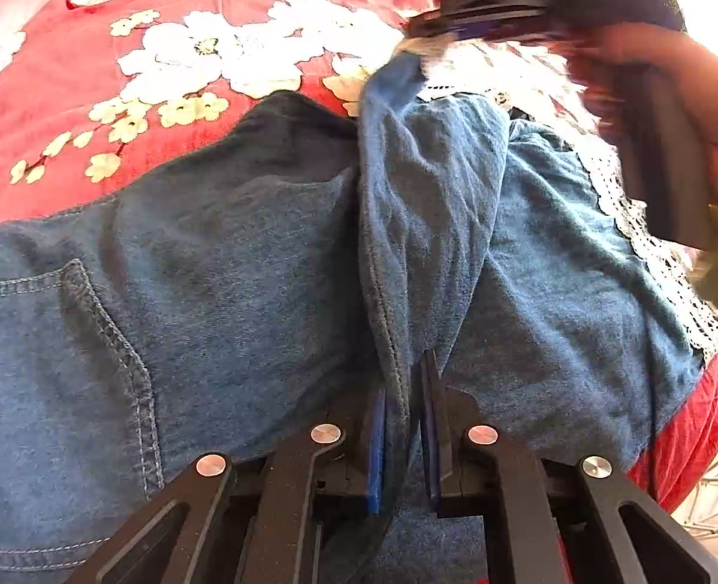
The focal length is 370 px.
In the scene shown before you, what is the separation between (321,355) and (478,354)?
0.199ft

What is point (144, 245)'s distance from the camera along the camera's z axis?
115 mm

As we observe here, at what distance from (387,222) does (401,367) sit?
0.054 m

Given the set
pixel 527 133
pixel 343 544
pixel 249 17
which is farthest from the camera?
pixel 249 17

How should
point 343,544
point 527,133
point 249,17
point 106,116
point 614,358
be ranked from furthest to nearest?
point 249,17
point 527,133
point 106,116
point 614,358
point 343,544

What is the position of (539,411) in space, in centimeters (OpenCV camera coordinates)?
(6.9, 4.8, 12.7)

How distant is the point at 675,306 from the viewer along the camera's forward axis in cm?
18.1

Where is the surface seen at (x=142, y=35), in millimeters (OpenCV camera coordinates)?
(-192, -209, 215)

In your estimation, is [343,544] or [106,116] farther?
[106,116]

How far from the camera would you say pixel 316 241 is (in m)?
0.127

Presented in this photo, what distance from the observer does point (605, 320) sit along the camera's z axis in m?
0.159

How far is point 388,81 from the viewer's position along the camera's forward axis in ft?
0.562

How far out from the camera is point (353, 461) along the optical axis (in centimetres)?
7.4

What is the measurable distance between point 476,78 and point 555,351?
0.287m

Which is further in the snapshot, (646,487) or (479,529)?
(646,487)

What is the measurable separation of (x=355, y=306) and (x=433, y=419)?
0.052m

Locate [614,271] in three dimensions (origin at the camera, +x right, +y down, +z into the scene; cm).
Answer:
(14.7, -1.0, 17.6)

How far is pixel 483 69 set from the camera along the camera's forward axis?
32.4 cm

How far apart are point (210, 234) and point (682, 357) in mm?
261

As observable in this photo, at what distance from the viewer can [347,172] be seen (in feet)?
0.477

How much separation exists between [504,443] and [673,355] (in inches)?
7.11

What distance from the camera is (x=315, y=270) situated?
12.4 cm

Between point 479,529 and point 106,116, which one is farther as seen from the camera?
point 106,116
